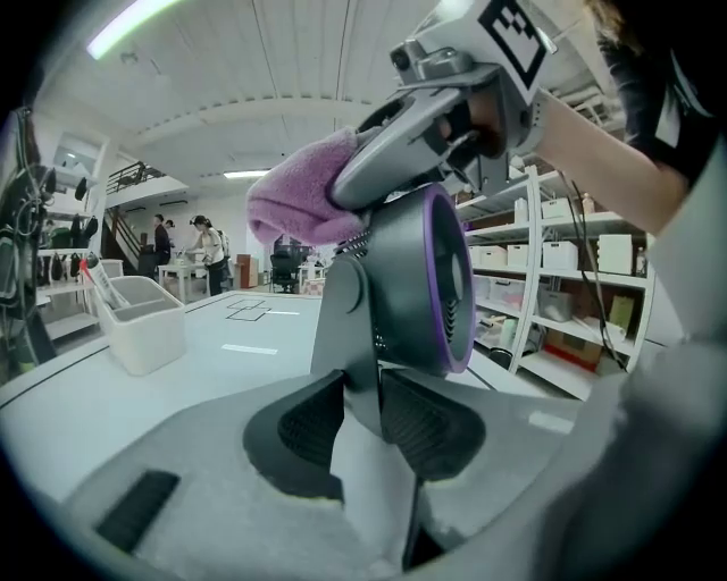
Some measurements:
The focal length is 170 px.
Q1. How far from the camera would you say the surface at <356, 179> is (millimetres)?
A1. Approximately 93 mm.

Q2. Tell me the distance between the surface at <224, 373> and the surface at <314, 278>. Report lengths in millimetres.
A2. Approximately 2083 mm.

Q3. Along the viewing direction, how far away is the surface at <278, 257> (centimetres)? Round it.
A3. Approximately 381 cm.

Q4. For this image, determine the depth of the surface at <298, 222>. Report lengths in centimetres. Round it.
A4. Approximately 11 cm.

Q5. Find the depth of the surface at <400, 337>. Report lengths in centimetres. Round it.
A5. Approximately 9 cm.

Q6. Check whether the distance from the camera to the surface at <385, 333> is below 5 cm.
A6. No.

